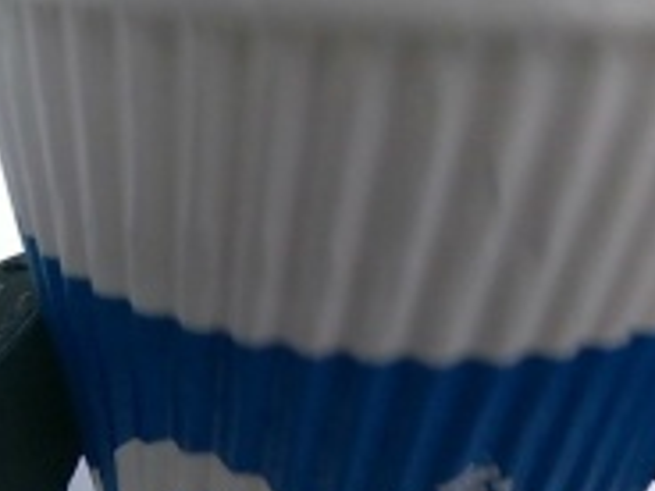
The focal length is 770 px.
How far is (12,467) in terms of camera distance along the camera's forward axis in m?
0.074

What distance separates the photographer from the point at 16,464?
2.96 inches

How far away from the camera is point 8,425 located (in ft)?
0.241

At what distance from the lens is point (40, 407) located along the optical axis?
0.261ft

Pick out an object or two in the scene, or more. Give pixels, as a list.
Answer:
- cup (404, 179)
